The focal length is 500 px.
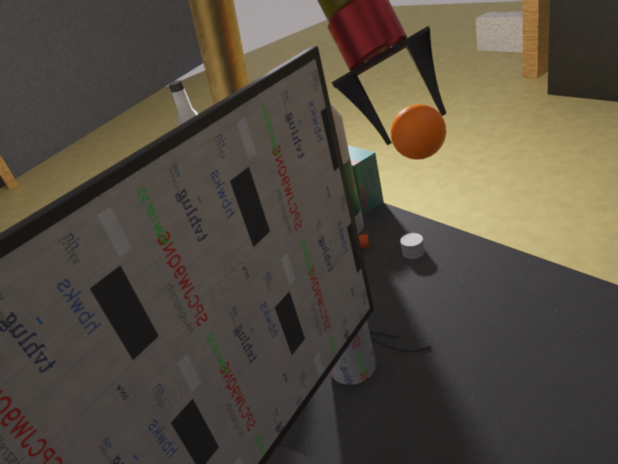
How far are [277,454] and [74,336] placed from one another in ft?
1.303

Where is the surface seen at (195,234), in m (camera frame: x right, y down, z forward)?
(-0.083, 0.002, 0.365)

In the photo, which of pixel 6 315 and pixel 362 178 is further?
pixel 362 178

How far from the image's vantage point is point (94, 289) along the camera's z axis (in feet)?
1.003

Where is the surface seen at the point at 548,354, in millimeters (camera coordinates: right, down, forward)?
(316, 161, 661)

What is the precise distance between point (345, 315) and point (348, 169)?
42.4 cm

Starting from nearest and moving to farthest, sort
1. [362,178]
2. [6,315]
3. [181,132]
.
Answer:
[6,315] → [181,132] → [362,178]

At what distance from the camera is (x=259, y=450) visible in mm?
469

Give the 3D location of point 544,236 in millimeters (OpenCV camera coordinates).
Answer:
(896, 16, 1912)

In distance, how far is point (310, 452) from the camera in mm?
623

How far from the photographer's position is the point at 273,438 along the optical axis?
0.483 meters

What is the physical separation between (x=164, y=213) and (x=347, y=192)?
9.28 inches

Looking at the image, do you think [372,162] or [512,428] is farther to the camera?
[372,162]

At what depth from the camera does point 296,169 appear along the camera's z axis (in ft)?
1.478

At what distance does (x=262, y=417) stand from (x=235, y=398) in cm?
4.9

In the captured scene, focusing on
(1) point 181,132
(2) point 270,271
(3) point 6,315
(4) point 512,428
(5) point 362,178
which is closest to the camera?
(3) point 6,315

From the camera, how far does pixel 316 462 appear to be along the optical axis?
1.967ft

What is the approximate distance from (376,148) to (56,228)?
2715 mm

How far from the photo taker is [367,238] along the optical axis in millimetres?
934

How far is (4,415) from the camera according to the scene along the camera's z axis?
0.273m

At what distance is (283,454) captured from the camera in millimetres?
618

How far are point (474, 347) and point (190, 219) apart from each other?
49.4 cm
